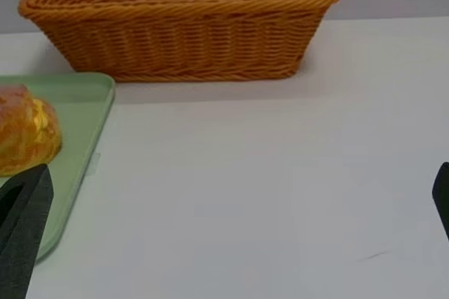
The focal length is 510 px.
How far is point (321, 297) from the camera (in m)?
0.278
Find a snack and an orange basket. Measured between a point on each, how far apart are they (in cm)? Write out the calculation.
Snack: pixel (9, 125), depth ~ 36.0 cm
Orange basket: pixel (188, 15), depth ~ 42.8 cm
Difference across the image ~ 16.5 cm
Depth difference = 42.8 - 36.0 = 6.8 cm
Total distance = sqrt(difference across the image**2 + depth difference**2) = sqrt(16.5**2 + 6.8**2) = 17.8 cm
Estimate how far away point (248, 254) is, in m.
0.307
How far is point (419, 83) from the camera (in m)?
0.474
